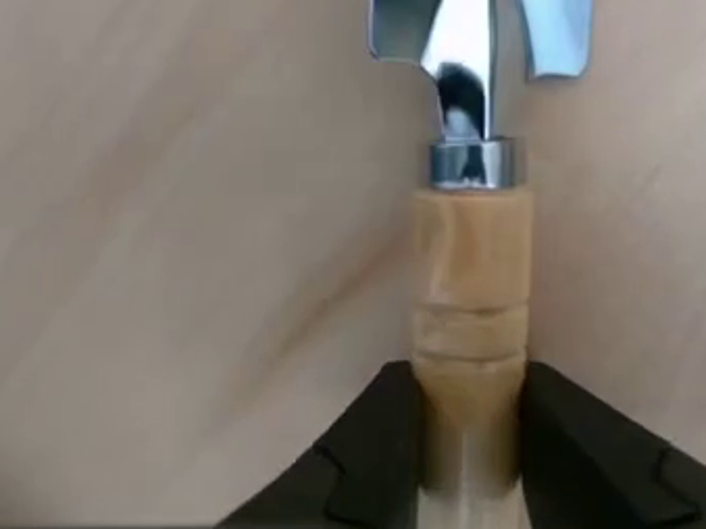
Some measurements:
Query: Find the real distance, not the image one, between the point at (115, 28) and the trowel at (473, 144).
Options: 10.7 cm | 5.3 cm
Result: 5.3 cm
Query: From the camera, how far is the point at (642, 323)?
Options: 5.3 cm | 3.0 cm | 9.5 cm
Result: 9.5 cm
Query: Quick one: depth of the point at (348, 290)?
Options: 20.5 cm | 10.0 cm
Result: 10.0 cm
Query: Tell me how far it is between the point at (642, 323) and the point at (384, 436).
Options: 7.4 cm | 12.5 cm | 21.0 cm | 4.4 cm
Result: 4.4 cm
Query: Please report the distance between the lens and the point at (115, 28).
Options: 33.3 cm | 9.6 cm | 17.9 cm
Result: 9.6 cm
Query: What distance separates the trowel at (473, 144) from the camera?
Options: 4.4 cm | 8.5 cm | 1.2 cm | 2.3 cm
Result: 8.5 cm
